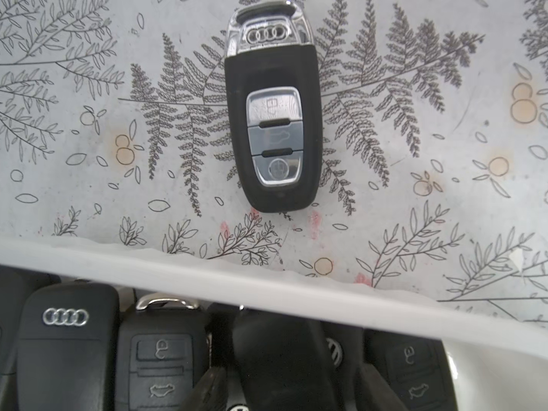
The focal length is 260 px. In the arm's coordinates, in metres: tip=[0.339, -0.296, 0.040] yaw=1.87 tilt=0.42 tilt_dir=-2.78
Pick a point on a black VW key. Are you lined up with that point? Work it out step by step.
Black VW key: at (292, 401)
Spot straight below the gripper: (286, 376)
Gap right in the picture ≈ 0.002 m
Gap up in the picture ≈ -0.002 m
Picture right, in the arm's axes = (cos(yaw), sin(yaw)) = (cos(1.87), sin(1.87)) = (-0.295, 0.956)
Picture up, in the arm's axes = (-sin(yaw), cos(yaw)) = (-0.956, -0.295)
Move = gap right × picture right + gap up × picture up = 0.002 × (-0.295, 0.956) + (-0.002) × (-0.956, -0.295) = (0.001, 0.003) m
New position = tip + move = (0.339, -0.296) + (0.001, 0.003) = (0.340, -0.293) m
Length of the move = √(0.001² + 0.003²) = 0.003 m
Lined up (within 0.02 m)? 0.003 < 0.02, so yes
